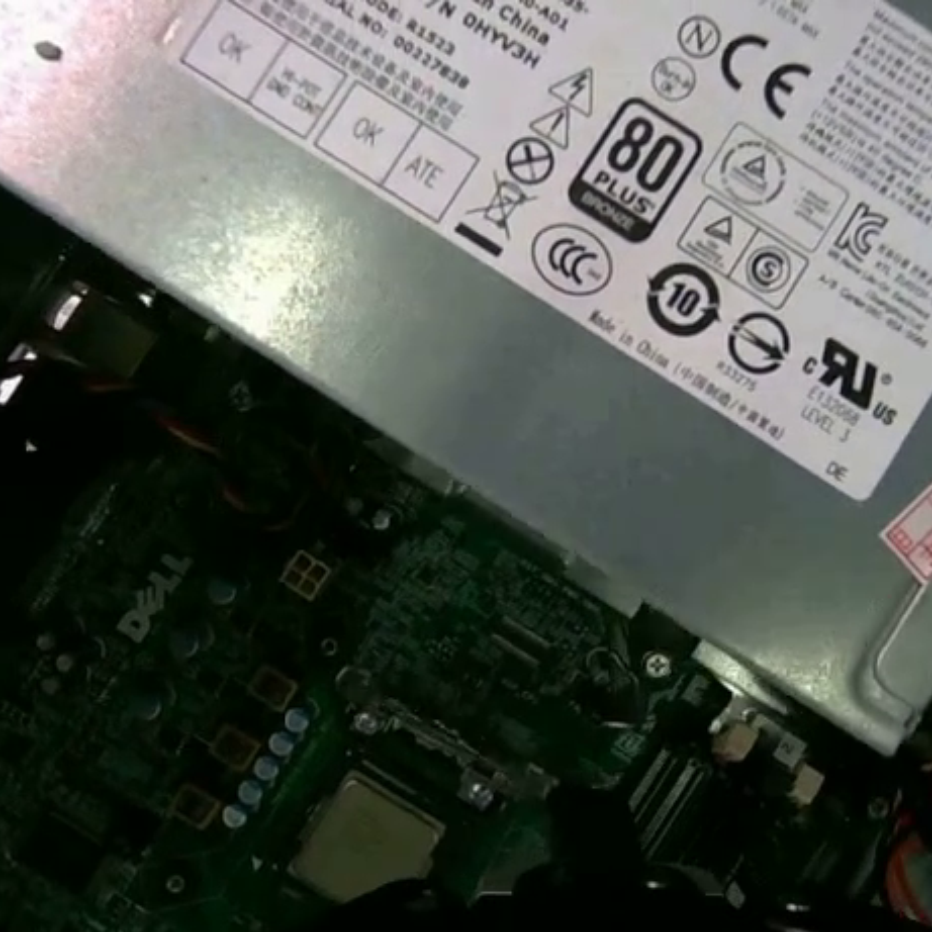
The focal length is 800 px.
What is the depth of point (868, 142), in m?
0.076
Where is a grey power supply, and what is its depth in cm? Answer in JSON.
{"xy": [565, 243], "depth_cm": 7.5}
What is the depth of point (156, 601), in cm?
21.3
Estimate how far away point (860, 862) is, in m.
0.212
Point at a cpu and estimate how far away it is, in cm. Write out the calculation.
Location: (366, 833)
Endpoints: (334, 901), (400, 797)
Apparent size = sqrt((400 - 334)**2 + (901 - 797)**2) = 123 px
Physical size ~ 3.4 cm
Depth = focal length * physical size / apparent size = 800 * 3.4 / 123 = 22.1 cm
